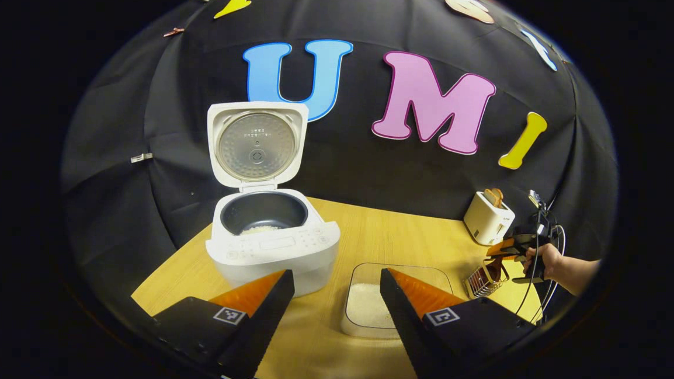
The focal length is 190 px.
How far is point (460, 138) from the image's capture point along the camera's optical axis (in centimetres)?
46.7

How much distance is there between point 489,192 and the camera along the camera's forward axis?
1.794ft

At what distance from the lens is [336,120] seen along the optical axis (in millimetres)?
508

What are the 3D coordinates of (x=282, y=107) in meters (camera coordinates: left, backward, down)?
(0.124, -0.374, -0.212)

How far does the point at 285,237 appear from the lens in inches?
10.82

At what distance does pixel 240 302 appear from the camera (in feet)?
0.270

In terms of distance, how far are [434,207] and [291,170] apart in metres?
0.542

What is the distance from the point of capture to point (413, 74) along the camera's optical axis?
0.380m

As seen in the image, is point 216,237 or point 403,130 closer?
point 216,237

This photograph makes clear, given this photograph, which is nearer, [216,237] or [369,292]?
[216,237]

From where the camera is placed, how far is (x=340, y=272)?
1.380ft

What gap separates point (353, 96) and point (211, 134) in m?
0.377

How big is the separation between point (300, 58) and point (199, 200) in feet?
2.536

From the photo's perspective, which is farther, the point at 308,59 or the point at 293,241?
the point at 308,59

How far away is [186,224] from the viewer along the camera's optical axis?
64.6 centimetres

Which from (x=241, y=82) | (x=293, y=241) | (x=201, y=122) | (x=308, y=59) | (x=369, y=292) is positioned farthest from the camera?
(x=201, y=122)

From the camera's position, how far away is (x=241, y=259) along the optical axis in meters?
0.219

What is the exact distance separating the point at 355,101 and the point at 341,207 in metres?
0.438

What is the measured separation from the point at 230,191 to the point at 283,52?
69.9 cm

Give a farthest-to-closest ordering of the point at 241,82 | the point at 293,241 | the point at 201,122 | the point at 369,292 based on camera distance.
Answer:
the point at 201,122 > the point at 241,82 > the point at 369,292 > the point at 293,241

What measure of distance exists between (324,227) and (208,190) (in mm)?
701

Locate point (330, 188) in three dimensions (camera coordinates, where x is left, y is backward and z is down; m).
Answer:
(0.024, -0.677, -0.002)

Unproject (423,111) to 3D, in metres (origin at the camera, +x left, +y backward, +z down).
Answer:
(-0.241, -0.443, -0.247)
